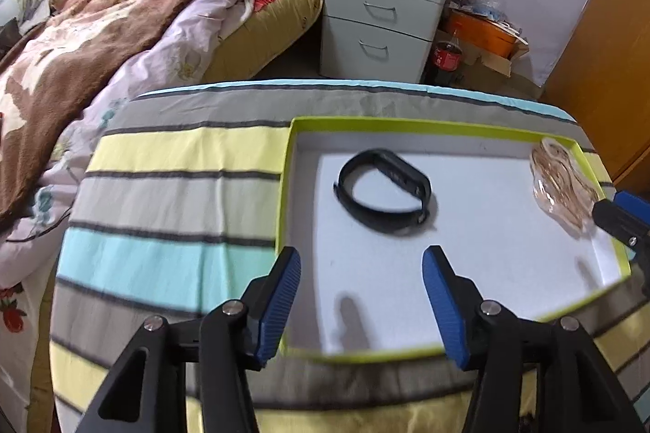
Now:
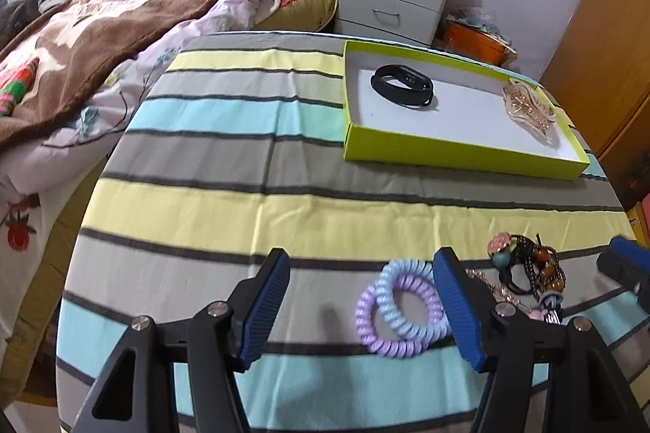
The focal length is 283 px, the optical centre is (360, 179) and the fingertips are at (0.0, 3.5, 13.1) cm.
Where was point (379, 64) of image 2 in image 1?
[349, 152]
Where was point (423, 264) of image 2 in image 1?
out of view
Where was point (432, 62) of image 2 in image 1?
[433, 133]
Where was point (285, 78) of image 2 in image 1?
[212, 191]
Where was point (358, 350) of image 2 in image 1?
out of view
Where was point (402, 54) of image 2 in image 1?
[385, 128]
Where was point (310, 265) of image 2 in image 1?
out of view
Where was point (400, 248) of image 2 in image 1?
out of view
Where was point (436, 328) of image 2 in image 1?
out of view
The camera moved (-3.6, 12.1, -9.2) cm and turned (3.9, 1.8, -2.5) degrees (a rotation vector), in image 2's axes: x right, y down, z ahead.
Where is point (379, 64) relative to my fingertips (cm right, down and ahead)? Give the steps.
In image 1: (349, 152)
Lens distortion: small
Without the rotation = (349, 152) rotated by (-3.9, -1.8, 2.5) degrees = (341, 171)
Shift in y = 171 - 64 = 107 px
Pixels from centre = 171 - 179 = -8 px
Depth = (focal length * move down - pixels from centre * move ahead) / shift = (283 * 12.1 - (-8) * (-9.2)) / 107 = (3424.3 - 73.6) / 107 = 3350.7 / 107 = 31.3 cm
Right of the camera: about 2.3 cm
Down from the camera: about -13.5 cm
From the fingertips = (right, down, depth) - fingertips = (2.3, -13.5, 31.3) - (0.0, 3.5, 13.1) = (2.3, -17.0, 18.2) cm
Between the fingers? no
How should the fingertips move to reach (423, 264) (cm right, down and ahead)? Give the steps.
In image 1: out of view, so can't triangulate
Depth: about 16.8 cm
Right of the camera: about 4.0 cm
Down from the camera: about 5.3 cm
From the fingertips = (right, down, depth) - fingertips = (4.0, 5.3, 16.8) - (0.0, 3.5, 13.1) = (4.0, 1.8, 3.7) cm
Between the fingers? no
